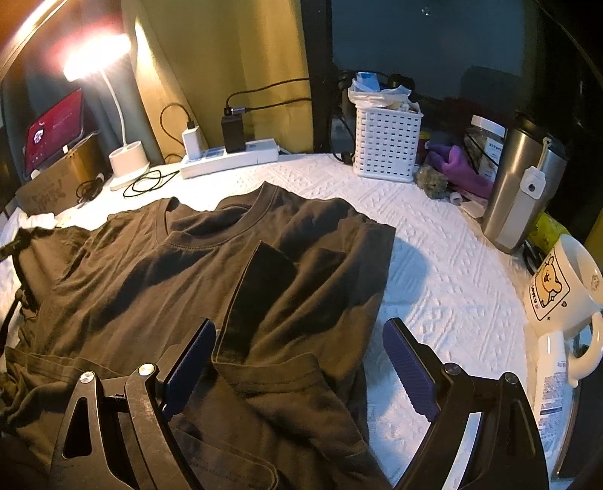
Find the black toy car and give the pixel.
I can't find the black toy car in this picture.

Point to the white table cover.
(433, 264)

